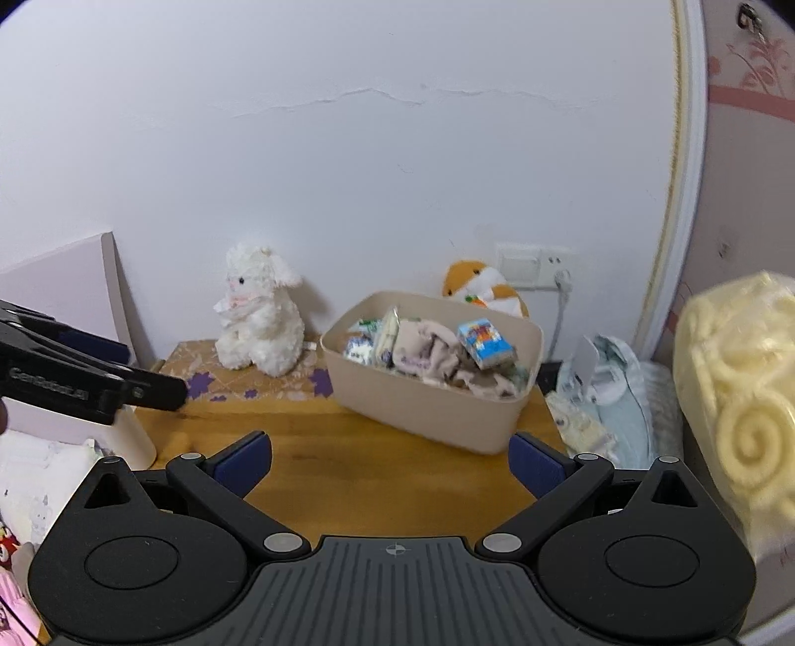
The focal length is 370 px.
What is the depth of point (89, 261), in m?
0.569
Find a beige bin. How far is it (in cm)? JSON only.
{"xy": [423, 408], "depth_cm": 46.4}
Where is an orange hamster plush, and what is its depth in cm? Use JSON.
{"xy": [485, 288], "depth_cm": 61.2}
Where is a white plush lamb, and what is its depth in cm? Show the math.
Position in the image: (261, 311)
Edges: (251, 365), (271, 250)
Size in pixels = sqrt((271 - 251)^2 + (365 - 250)^2) = 117 px
Physical size: about 20.2 cm
Depth = focal length * physical size / size in pixels = 370 * 20.2 / 117 = 63.9 cm
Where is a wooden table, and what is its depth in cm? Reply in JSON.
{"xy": [358, 457], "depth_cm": 48.8}
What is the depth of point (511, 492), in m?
0.430
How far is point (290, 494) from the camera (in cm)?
43.9
